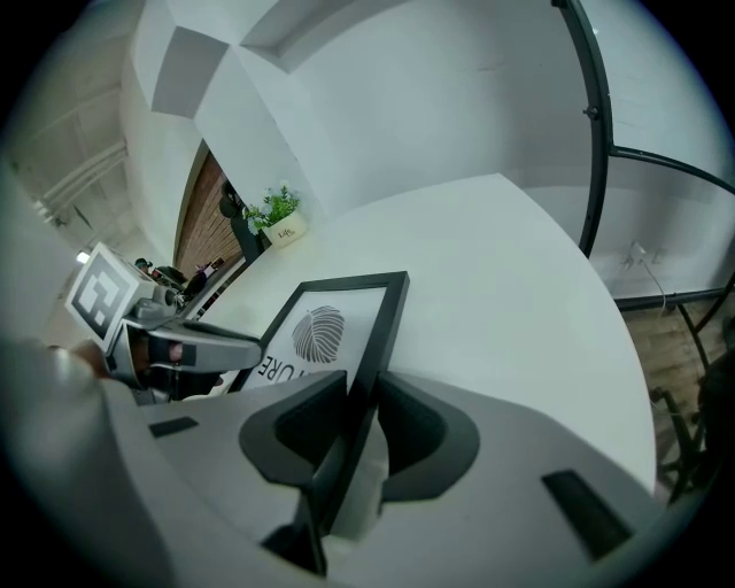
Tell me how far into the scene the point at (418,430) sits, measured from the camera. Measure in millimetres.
Approximately 67 mm

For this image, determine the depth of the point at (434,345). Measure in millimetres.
Approximately 117 mm

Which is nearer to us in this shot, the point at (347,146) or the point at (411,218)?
The point at (411,218)

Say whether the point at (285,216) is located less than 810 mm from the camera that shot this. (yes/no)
Yes

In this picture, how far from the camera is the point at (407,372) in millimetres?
Approximately 112 mm

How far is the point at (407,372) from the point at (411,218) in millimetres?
Approximately 260 mm

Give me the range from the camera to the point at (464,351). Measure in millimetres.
Approximately 104 mm

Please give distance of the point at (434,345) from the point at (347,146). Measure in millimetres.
Approximately 701 mm

